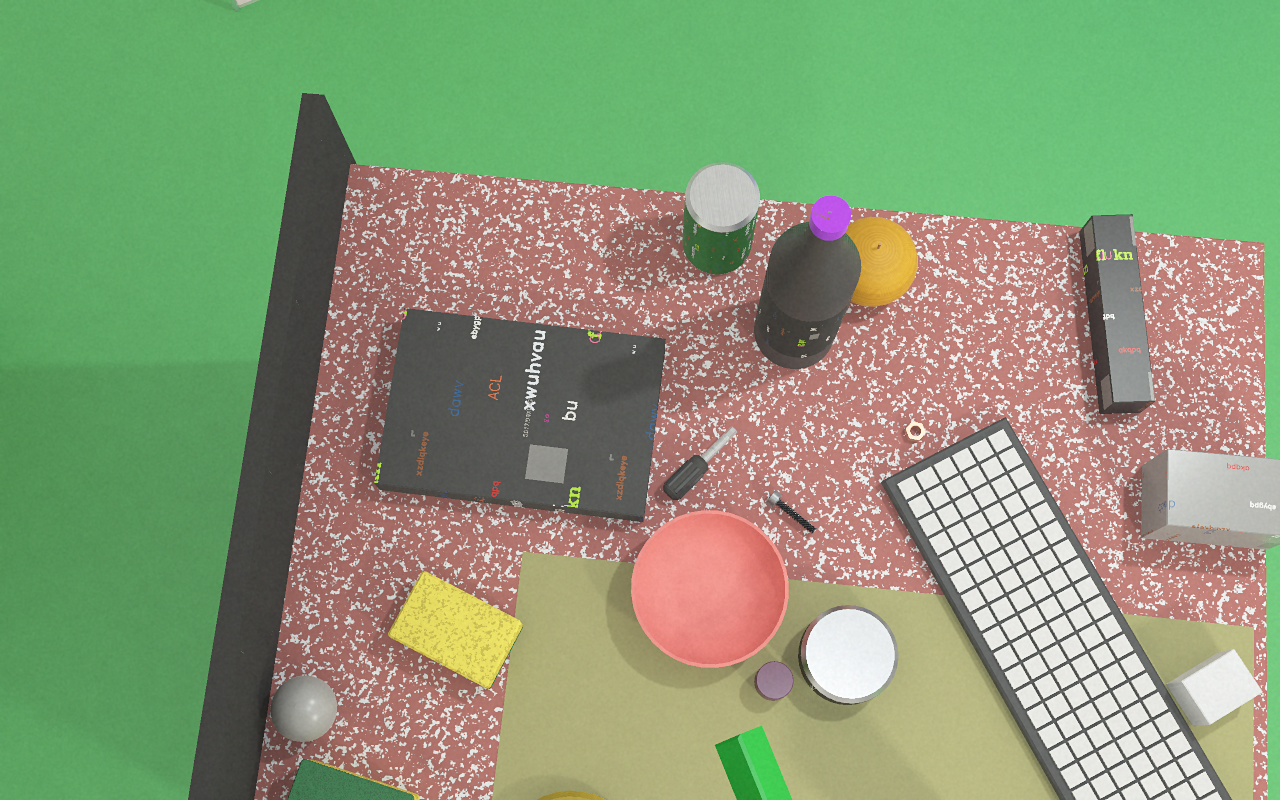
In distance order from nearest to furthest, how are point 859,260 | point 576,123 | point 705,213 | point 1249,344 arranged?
point 859,260
point 705,213
point 1249,344
point 576,123

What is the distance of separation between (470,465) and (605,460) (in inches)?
4.80

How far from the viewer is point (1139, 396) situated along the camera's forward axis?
4.514ft

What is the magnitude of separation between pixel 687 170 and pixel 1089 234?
0.922 metres

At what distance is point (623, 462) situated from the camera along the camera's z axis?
137.8cm

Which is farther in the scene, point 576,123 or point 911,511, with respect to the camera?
point 576,123

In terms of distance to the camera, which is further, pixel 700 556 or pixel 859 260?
pixel 700 556

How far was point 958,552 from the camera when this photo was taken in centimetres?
137.2

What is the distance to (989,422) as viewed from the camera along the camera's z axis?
1416mm

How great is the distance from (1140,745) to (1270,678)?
0.862m

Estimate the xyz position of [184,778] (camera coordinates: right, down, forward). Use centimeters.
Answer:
(-61.1, 50.8, 205.0)

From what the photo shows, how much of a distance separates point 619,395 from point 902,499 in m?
0.273

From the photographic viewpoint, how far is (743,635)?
1.357 m

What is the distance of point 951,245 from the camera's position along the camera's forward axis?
145.9cm

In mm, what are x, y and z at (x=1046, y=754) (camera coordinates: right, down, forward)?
(353, 308, 1328)

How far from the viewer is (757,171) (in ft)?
7.415

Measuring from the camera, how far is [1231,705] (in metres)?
1.310
